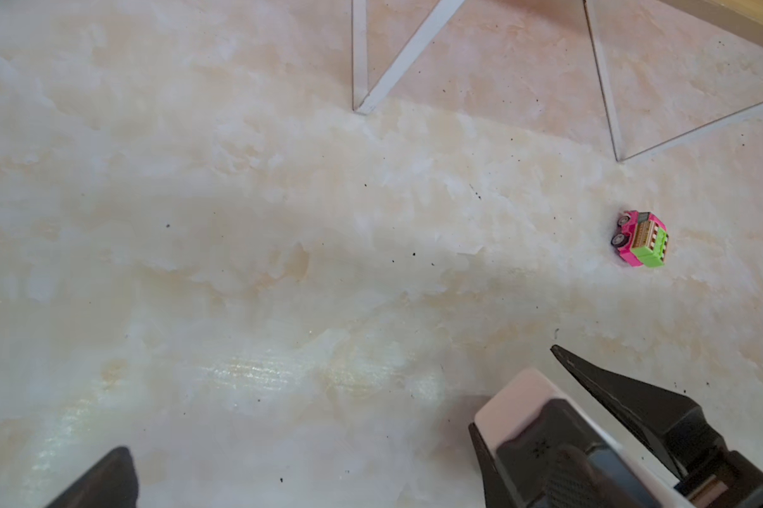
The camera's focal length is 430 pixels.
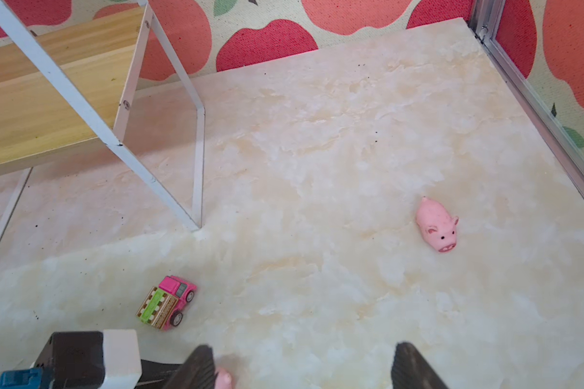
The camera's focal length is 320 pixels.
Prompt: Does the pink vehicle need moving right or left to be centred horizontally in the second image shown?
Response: right

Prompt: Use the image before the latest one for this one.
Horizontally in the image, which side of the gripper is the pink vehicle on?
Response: right

